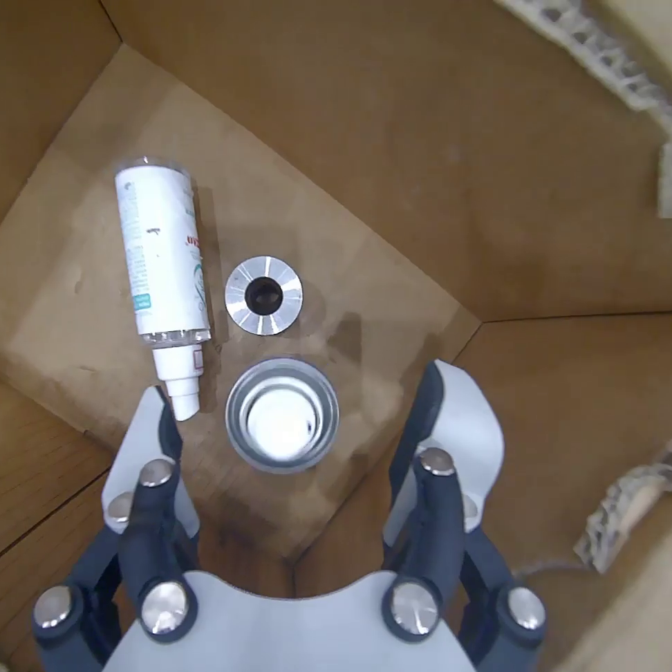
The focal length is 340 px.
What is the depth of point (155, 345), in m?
0.182
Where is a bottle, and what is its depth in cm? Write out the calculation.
Pixel: (154, 193)
Edges: (131, 293), (203, 283)
Size in the image = √((203 − 131)² + (293 − 283)²) = 73 px
Real size ≈ 3.8 cm
Distance = focal length × real size ÷ size in the image = 340 × 3.8 ÷ 73 = 17.7 cm
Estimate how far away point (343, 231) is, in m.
0.213
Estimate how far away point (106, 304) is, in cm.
21.3
